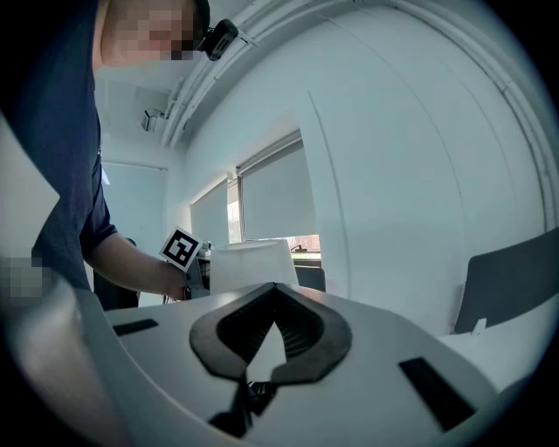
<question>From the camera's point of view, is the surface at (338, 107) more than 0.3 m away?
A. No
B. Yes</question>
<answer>B</answer>
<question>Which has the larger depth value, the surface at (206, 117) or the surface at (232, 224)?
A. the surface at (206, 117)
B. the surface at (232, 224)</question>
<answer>A</answer>
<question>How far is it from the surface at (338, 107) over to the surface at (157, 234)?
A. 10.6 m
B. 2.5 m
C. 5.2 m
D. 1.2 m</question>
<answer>B</answer>
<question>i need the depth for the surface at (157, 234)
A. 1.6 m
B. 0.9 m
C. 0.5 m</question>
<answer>A</answer>
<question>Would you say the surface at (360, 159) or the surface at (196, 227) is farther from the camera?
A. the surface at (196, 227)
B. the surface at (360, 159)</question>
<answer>A</answer>
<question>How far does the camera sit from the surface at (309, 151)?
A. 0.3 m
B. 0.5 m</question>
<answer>B</answer>
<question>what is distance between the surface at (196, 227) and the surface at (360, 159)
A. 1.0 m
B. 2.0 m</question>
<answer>B</answer>
